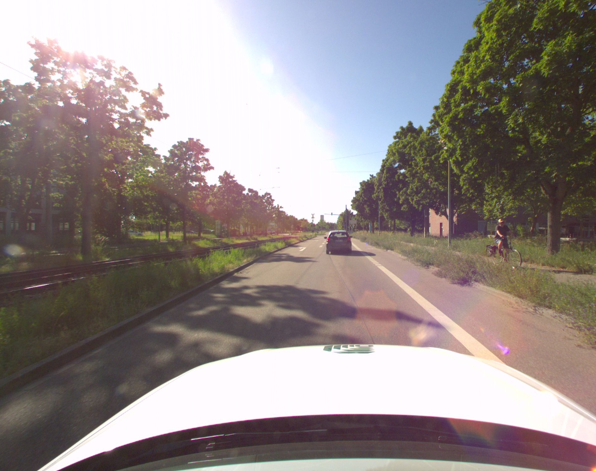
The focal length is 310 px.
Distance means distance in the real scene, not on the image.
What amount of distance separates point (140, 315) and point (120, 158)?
18.1 metres

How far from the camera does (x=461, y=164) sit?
12.6 metres

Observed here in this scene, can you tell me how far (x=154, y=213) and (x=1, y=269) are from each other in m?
39.6

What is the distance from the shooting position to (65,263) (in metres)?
16.7

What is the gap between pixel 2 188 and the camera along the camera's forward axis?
2730 centimetres

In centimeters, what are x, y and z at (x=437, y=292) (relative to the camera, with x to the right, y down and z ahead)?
(336, 134, 691)

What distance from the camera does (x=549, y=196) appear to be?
1130cm

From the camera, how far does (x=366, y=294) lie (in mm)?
7034

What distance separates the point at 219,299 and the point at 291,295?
1.62 metres

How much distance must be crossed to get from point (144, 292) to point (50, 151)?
14452 millimetres

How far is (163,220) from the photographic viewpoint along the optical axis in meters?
58.3

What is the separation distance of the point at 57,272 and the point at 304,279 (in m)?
11.4

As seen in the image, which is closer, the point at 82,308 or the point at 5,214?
the point at 82,308

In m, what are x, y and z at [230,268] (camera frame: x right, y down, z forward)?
(-2.45, 1.23, 12.27)

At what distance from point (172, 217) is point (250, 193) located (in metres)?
12.5

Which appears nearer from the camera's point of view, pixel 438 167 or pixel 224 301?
pixel 224 301

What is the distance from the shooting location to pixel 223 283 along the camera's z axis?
378 inches

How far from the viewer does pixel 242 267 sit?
43.5ft

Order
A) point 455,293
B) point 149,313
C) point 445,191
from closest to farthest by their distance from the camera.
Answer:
point 149,313
point 455,293
point 445,191

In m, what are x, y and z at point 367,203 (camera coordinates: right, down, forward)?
(14.78, -6.65, 62.40)

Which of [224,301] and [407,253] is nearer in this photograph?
[224,301]

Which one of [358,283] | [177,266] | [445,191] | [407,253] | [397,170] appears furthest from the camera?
[397,170]

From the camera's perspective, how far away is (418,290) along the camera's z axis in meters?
7.32
